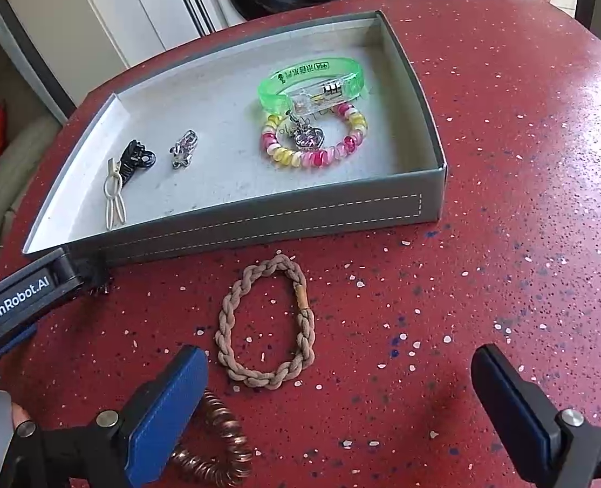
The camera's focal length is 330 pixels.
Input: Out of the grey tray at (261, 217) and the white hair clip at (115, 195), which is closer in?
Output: The grey tray
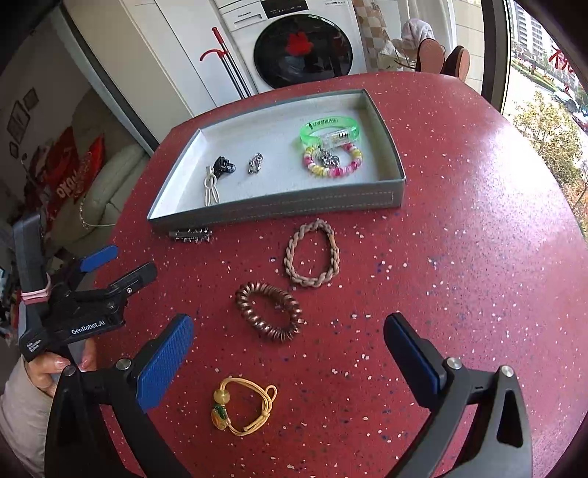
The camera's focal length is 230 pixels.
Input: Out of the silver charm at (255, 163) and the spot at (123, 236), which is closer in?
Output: The silver charm at (255, 163)
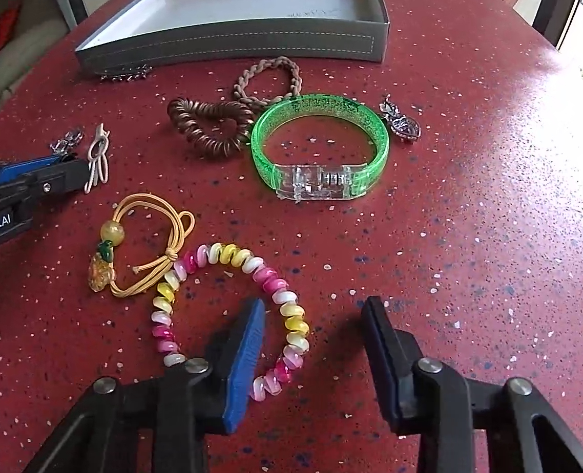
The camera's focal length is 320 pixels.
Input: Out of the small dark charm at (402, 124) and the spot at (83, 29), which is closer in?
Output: The small dark charm at (402, 124)
